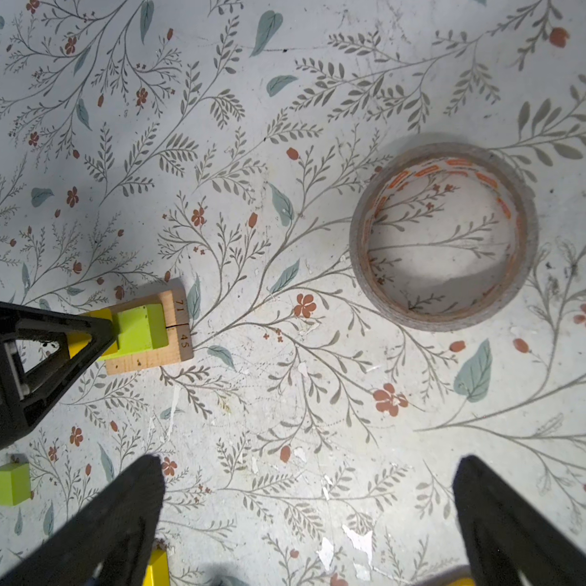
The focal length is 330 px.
Pulling the tape roll toward the side edge of the photo it's closest to: left or right?
right

Suppose a hand passes sideways just in front of the lens, blocking the tape roll earlier than the lime-green cube at 11,474. From which side, right or left, did it enter?
right

Sorting the lime-green cube at 11,474 and the tape roll by pixel row counted from the top, smallest first, which ends up first in the list: the lime-green cube at 11,474 or the tape roll?
the tape roll

